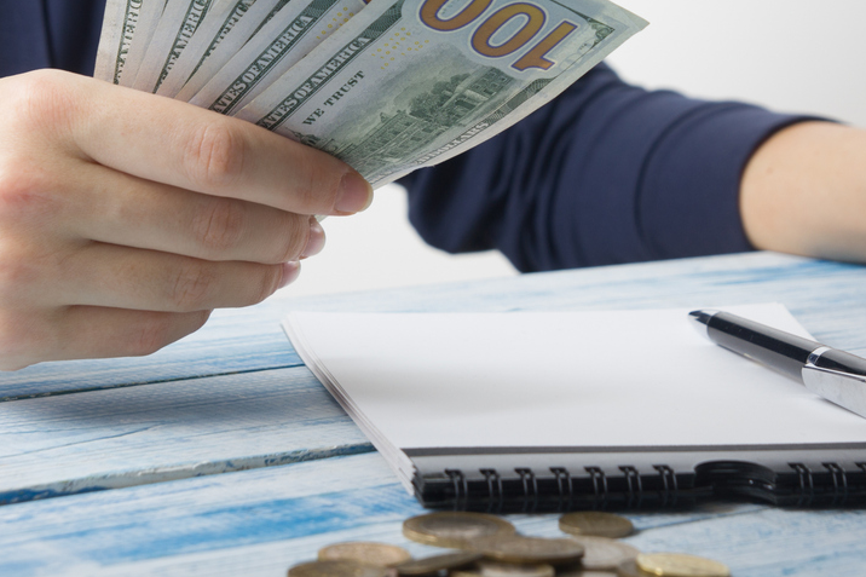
If you stretched a string from the hundred dollar bill at (443, 59) straight to the fanned stack of banknotes at (332, 9), how long would it be? Report lengths in cm. No need to be exact. Just the number.

3

Say the depth of the gold coin at (455, 529). Report lengths in cm. No need to be exact. Just the number.

31

Can you tell how far the ballpoint pen is from the camera? Report lengths in cm. No need to be exact. Just the number.

38

dist the ballpoint pen at (826, 369) to the spiral notebook at (618, 413)? Report lengths in cm. No need to be exact. Just the number.

5

